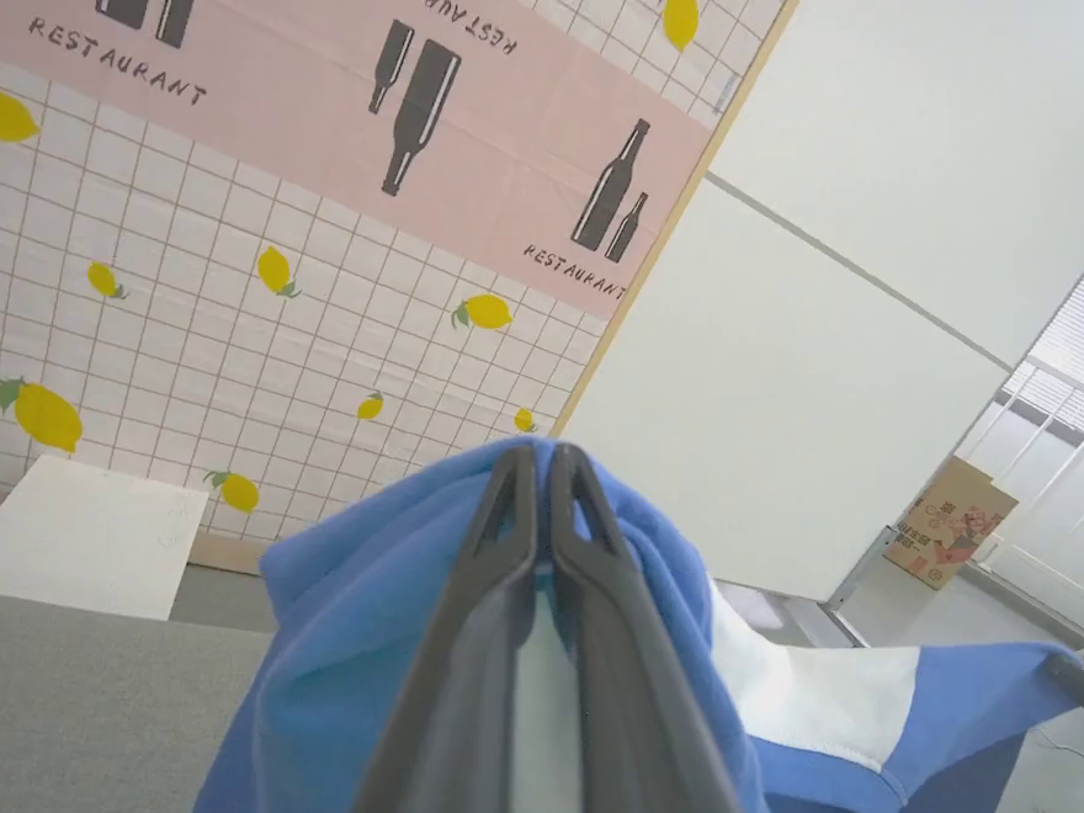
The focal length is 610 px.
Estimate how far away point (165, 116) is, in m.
0.662
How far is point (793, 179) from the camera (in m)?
1.103
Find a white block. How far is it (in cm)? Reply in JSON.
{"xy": [79, 536], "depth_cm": 73.0}
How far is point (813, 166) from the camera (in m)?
1.102
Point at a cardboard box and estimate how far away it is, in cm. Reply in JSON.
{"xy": [946, 524], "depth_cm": 267.1}
